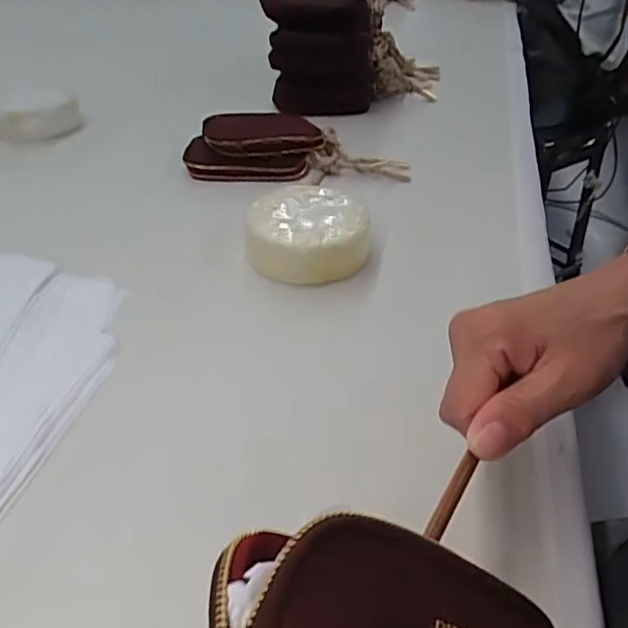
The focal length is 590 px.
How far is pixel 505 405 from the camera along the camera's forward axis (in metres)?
0.25

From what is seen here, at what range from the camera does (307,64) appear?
2.334 feet

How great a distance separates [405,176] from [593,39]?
119.1 cm

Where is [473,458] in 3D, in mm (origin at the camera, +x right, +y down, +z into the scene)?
(65, 59, 240)

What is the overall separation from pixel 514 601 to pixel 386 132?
2.539 ft

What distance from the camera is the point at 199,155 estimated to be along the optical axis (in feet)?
1.86

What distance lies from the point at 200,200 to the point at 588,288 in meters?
0.74

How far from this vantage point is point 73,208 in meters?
0.95

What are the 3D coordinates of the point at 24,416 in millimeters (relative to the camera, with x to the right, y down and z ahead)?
(-165, 59, 335)

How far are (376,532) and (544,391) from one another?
4.94 inches

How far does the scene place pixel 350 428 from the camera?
0.49 meters

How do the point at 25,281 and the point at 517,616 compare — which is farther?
the point at 25,281

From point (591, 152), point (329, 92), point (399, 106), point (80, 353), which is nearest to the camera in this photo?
point (80, 353)

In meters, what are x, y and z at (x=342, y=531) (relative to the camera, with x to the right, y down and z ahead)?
(0.008, 0.057, 0.153)

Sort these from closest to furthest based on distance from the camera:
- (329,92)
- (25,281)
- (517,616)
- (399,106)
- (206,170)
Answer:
(517,616) < (25,281) < (206,170) < (329,92) < (399,106)

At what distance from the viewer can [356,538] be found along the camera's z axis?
154mm

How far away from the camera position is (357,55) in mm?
704

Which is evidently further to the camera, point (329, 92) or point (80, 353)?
point (329, 92)

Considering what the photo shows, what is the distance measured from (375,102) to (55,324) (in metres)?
0.55

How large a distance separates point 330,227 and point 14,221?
775mm

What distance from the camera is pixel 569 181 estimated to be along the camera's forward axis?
4.926ft

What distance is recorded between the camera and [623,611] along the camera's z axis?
287mm

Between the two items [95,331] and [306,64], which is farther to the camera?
[306,64]
